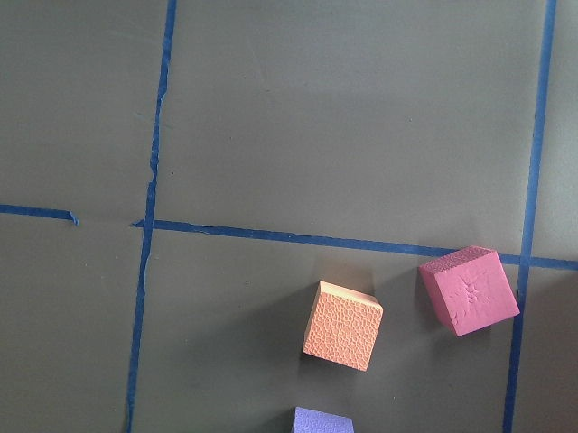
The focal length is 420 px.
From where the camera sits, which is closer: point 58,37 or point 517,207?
point 517,207

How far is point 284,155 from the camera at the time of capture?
44.7 centimetres

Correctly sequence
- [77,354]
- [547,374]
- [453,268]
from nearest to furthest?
[453,268], [547,374], [77,354]

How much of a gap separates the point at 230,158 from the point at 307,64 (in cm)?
12.9

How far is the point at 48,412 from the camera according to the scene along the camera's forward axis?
1.516 ft

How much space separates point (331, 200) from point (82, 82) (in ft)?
0.995

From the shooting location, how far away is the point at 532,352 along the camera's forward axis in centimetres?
43.2

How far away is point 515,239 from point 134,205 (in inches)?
16.00

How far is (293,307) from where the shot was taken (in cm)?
44.6

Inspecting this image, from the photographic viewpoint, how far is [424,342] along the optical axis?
438 mm

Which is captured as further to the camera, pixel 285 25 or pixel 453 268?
pixel 285 25

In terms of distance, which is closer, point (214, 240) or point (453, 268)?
point (453, 268)

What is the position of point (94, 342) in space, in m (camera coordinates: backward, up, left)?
(-0.459, -0.140, 0.215)

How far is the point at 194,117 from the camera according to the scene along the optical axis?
1.485 ft

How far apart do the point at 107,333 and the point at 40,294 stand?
88mm

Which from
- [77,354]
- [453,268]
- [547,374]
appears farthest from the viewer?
[77,354]

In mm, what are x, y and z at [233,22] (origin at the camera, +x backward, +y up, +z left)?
(-450, 208, 61)

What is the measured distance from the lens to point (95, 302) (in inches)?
18.07

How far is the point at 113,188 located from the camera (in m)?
0.458

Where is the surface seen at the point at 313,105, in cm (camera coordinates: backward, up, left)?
(-44.5, 11.7, -2.5)

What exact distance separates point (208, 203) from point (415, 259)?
22.9 centimetres

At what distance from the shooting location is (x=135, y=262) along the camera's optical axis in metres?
0.456
